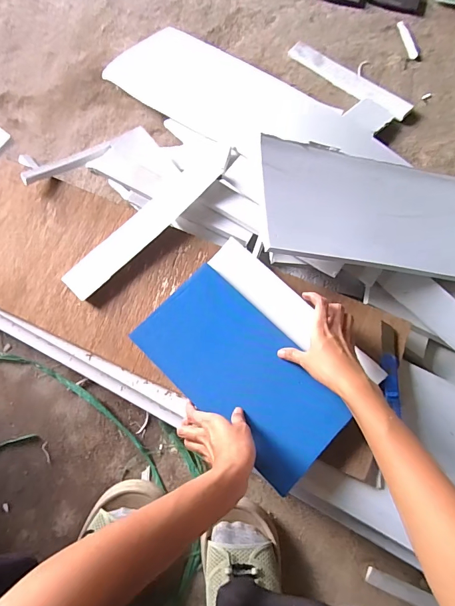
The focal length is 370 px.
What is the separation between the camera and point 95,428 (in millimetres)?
573

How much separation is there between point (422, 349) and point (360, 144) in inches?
15.40

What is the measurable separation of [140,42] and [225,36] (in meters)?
0.20

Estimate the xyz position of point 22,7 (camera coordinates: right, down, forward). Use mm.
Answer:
(-494, -714, 901)

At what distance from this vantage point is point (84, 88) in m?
0.82

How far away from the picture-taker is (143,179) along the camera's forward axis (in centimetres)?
61.4

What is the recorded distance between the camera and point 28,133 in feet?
2.52

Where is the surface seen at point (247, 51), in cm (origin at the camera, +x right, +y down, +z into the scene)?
(4.4, -56.5, 83.8)

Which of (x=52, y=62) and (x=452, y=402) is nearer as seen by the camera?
(x=452, y=402)

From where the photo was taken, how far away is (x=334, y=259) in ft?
1.80

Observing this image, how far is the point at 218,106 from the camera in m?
0.74

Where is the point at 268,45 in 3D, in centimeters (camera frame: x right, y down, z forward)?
(9.2, -57.9, 83.8)

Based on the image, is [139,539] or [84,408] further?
[84,408]

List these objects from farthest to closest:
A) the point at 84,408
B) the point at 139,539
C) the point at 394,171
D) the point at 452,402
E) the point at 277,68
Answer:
1. the point at 277,68
2. the point at 394,171
3. the point at 84,408
4. the point at 452,402
5. the point at 139,539

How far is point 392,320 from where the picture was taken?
0.53 meters

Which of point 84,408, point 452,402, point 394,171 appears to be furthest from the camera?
point 394,171

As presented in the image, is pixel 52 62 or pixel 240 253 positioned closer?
pixel 240 253

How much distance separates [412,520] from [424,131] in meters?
0.72

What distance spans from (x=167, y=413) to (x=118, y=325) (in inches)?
5.73

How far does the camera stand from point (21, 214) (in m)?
0.60

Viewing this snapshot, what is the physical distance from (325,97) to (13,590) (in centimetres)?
88.9

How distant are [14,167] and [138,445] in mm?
495

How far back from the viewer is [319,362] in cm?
43.3
